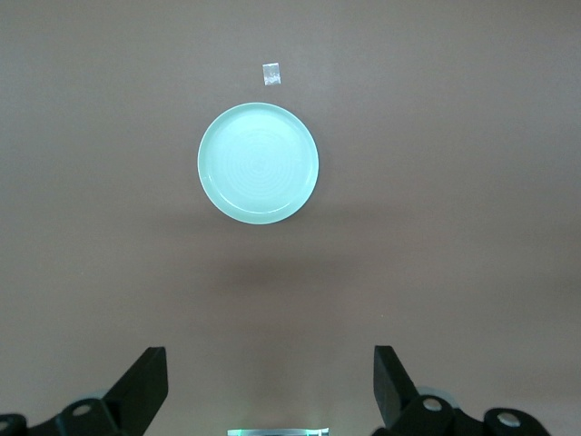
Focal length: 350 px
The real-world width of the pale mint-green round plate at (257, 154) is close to 18.6 cm.
